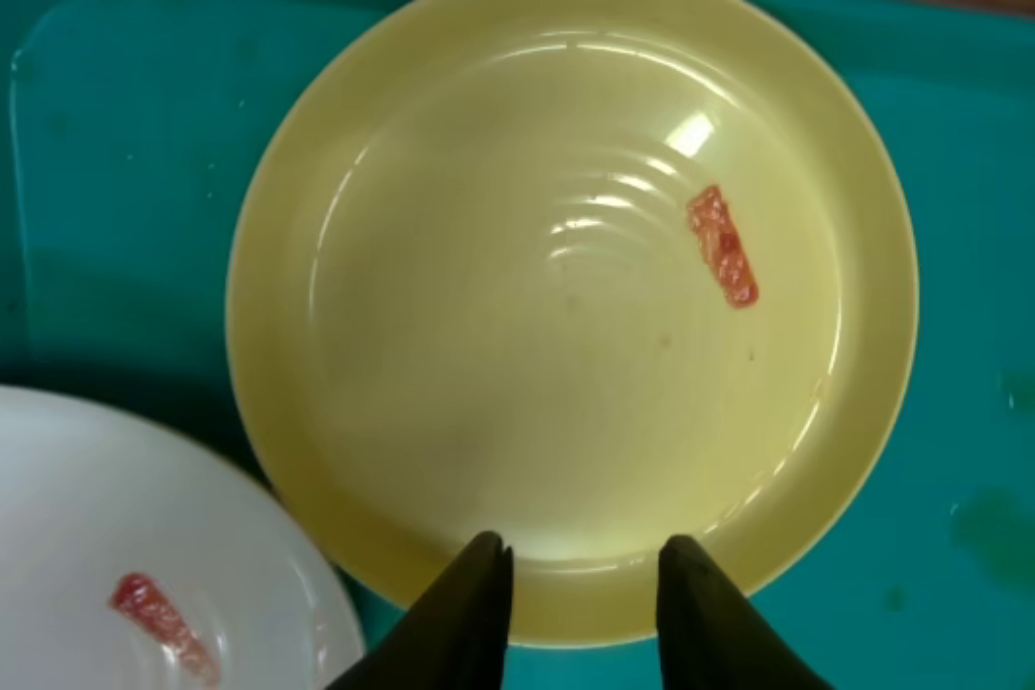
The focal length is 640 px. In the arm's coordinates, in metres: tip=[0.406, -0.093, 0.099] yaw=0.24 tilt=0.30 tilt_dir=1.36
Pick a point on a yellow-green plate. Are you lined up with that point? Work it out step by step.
Yellow-green plate: pixel (543, 338)
Spot straight below the gripper: (538, 385)
Gap right in the picture ≈ 0.002 m
Gap up in the picture ≈ 0.015 m
Picture right, in the arm's axes = (cos(yaw), sin(yaw)) = (cos(0.24), sin(0.24)) = (0.971, 0.238)
Picture up, in the arm's axes = (-sin(yaw), cos(yaw)) = (-0.238, 0.971)
Move = gap right × picture right + gap up × picture up = 0.002 × (0.971, 0.238) + 0.015 × (-0.238, 0.971) = (-0.002, 0.015) m
Target = tip + move = (0.406, -0.093) + (-0.002, 0.015) = (0.404, -0.078) m
Length of the move = √((-0.002)² + 0.015²) = 0.015 m
Lined up (within 0.02 m)? 0.015 < 0.02, so yes
